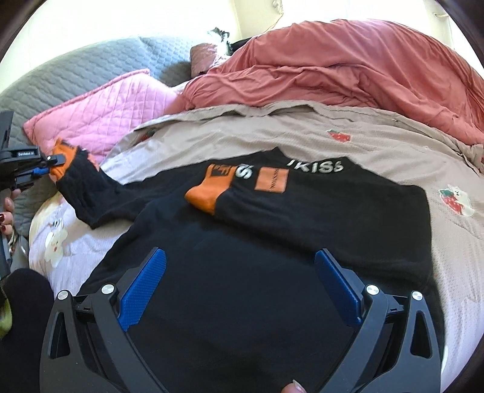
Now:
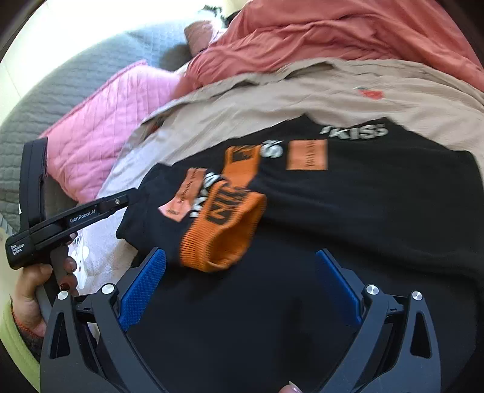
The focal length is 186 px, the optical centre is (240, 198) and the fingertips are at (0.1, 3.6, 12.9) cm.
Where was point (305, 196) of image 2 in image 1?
[265, 208]
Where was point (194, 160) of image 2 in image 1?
[178, 171]
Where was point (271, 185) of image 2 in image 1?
[240, 197]
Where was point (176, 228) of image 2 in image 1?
[158, 224]
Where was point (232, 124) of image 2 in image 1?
[216, 147]
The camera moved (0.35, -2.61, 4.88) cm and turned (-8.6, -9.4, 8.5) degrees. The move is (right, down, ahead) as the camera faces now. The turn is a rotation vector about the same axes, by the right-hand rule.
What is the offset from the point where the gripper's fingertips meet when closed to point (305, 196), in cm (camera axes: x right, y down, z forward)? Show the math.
Match in image 1: (265, 208)
Lens distortion: small
Corrected for the turn = (265, 208) rotated by (8.6, 9.4, -8.5) degrees = (296, 174)
Disparity in y = 174 - 196 = -22 px
Pixels from centre = 174 - 198 = -24 px
Depth = (focal length * move down - pixels from centre * move ahead) / disparity = (186 * (-2.61) - (-24) * 4.88) / (-22) = (-485.46 - (-117.12)) / (-22) = -368.34 / (-22) = 16.7 cm
Right of the camera: about 6.2 cm
Down from the camera: about -0.2 cm
From the fingertips = (right, down, depth) - fingertips = (6.2, -0.2, 16.7) - (0.1, 3.6, 12.9) = (6.1, -3.8, 3.8) cm
Between the fingers? no
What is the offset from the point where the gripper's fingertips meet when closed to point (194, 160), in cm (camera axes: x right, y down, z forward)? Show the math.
Match in image 1: (178, 171)
Lens distortion: too large to triangulate
Depth by eye: about 29.2 cm
Right of the camera: about -7.5 cm
Down from the camera: about -6.3 cm
From the fingertips = (right, down, depth) - fingertips = (-7.5, -6.3, 29.2) - (0.1, 3.6, 12.9) = (-7.6, -9.9, 16.3) cm
Between the fingers? no
